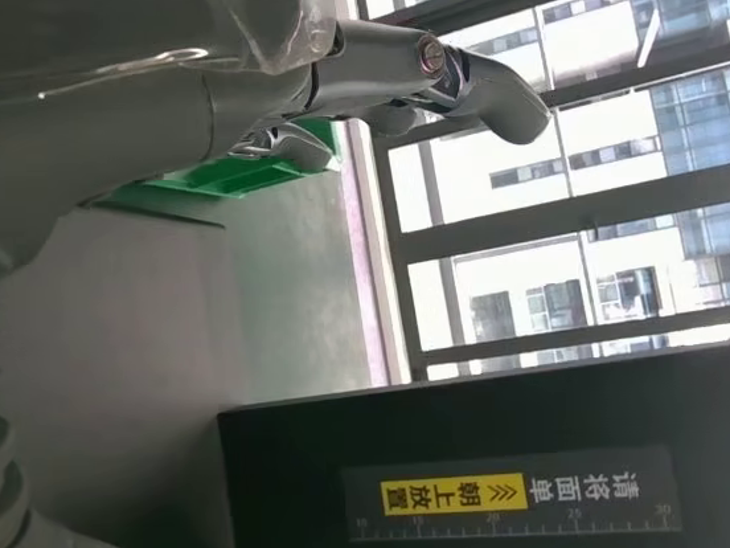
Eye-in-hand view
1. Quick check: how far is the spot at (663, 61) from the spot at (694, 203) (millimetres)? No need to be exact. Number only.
537
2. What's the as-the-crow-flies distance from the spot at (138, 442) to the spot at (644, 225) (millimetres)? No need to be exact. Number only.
2073
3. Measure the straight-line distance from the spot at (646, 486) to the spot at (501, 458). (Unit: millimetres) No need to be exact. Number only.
77
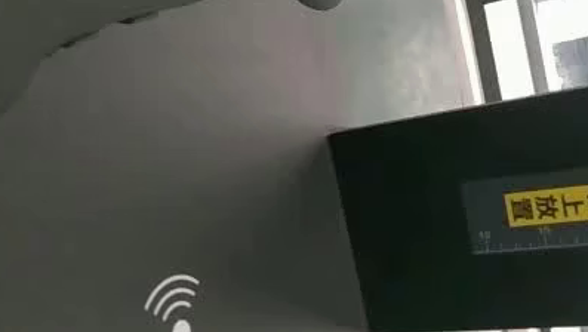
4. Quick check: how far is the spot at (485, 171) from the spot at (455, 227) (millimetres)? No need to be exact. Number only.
41
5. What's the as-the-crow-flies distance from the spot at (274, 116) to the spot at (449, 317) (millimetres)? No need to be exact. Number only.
166
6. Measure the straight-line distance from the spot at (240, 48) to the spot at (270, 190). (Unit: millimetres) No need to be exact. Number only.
84
